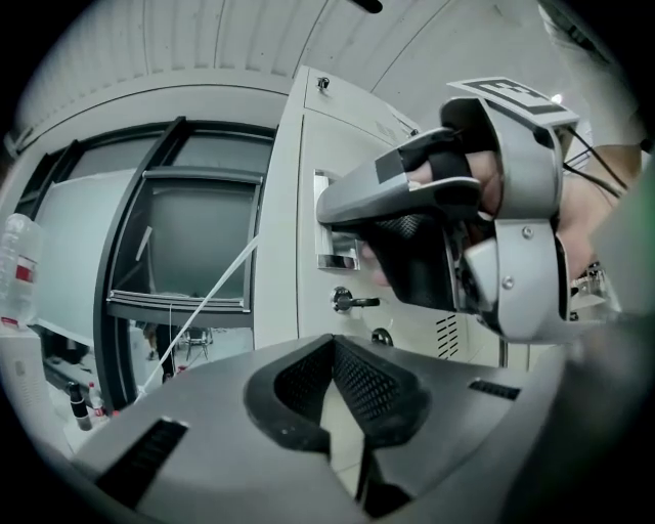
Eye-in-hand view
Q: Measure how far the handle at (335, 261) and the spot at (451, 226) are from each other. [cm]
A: 10.5
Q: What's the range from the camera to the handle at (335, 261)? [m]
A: 0.136
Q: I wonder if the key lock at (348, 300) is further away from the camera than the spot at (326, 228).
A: No.
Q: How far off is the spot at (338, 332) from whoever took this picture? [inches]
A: 4.7
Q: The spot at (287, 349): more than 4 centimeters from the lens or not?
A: Yes.
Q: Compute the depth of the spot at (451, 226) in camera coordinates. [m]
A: 0.108
